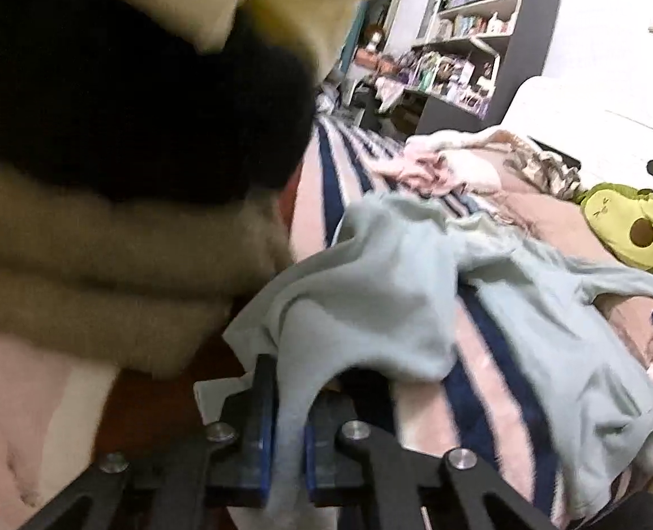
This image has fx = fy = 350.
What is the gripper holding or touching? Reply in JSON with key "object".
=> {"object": "pale blue-grey garment"}
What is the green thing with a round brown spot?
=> It is an avocado plush toy.
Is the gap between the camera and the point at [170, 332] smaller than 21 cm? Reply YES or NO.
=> YES.
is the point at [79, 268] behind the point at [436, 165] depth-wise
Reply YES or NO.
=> NO.
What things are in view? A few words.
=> Clothes, striped bedding, a plush toy, cluttered shelves
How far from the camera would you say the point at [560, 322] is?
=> I'd say 31.9 cm.
